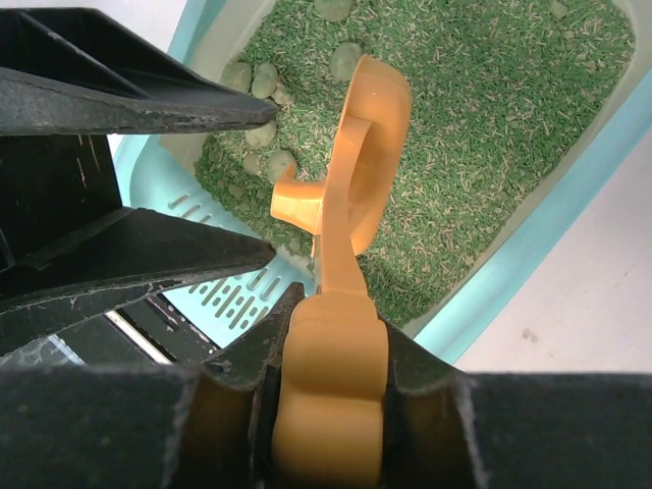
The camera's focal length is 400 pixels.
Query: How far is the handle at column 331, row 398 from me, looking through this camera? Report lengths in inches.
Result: The handle at column 331, row 398 sits about 3 inches away.
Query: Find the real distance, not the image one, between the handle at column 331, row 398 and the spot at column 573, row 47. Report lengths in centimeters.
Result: ~41 centimeters
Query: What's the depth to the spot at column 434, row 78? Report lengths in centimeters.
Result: Roughly 37 centimeters from the viewpoint.
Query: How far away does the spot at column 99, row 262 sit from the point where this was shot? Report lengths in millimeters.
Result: Maybe 141 millimeters.
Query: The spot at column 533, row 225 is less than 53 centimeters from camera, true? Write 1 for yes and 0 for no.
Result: 1
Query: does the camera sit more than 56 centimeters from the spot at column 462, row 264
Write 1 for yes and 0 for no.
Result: 0
